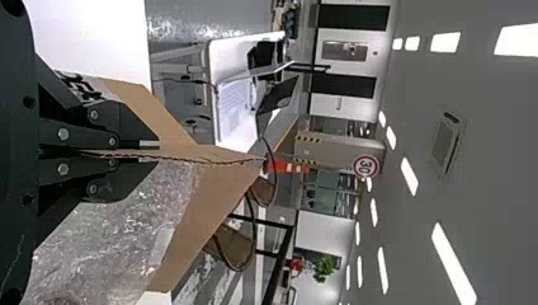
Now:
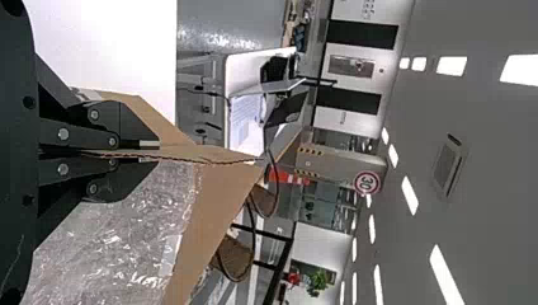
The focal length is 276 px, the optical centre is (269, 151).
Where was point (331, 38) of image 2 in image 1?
[323, 23]
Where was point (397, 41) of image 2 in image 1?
[390, 22]
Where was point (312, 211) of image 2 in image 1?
[314, 199]
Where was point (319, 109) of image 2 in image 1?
[314, 97]
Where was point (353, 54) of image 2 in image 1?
[345, 37]
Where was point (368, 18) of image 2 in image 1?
[359, 0]
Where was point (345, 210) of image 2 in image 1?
[347, 195]
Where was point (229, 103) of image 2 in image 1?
[216, 90]
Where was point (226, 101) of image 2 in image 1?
[213, 88]
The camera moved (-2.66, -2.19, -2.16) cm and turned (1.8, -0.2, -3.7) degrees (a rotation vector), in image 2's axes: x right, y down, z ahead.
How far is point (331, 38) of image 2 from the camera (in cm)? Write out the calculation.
Same point in image 1: (323, 23)
Lens distortion: small
Corrected for the turn = (323, 23) rotated by (-1.8, 0.2, 3.7) degrees = (331, 37)
Disparity in y = 37 − 38 = -1 px, too small to triangulate
Depth by eye ≈ 854.6 cm
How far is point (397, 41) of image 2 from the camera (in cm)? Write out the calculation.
Same point in image 1: (390, 22)
Lens distortion: small
Corrected for the turn = (390, 22) rotated by (-1.8, 0.2, 3.7) degrees = (397, 40)
Disparity in y = 40 − 41 = -1 px, too small to triangulate
Depth by eye ≈ 809.3 cm
